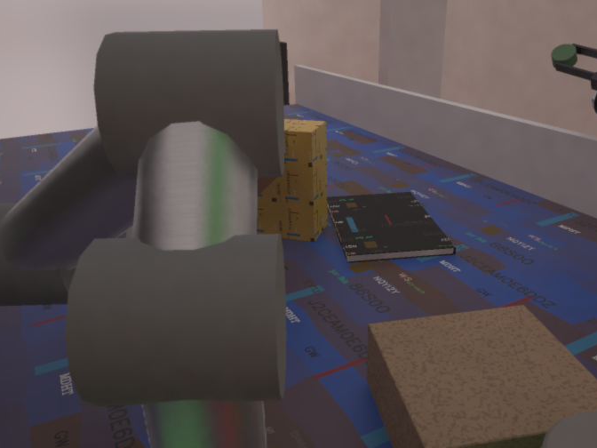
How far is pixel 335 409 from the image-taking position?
0.44 m

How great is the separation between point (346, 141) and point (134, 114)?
0.97m

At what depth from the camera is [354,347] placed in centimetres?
51.3

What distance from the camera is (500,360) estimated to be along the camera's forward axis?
39.1 cm

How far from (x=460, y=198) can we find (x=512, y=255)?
0.21m

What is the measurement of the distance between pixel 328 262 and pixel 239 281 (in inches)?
17.75

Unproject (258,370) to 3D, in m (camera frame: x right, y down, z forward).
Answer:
(-0.017, 0.062, 0.226)

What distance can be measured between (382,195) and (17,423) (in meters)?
0.59

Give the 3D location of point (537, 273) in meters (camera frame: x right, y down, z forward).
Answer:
(0.290, 0.060, 0.628)

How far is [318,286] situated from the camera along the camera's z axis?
2.035 ft

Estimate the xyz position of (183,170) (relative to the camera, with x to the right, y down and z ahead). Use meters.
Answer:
(-0.055, -0.026, 0.255)

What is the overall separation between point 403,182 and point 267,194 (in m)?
0.32

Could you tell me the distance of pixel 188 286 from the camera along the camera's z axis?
8.95 inches

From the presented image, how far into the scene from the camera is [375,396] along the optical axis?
43.9 cm

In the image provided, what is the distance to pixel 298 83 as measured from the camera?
1587 millimetres

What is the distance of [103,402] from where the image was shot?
245 millimetres

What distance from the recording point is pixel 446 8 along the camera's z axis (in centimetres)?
264.5
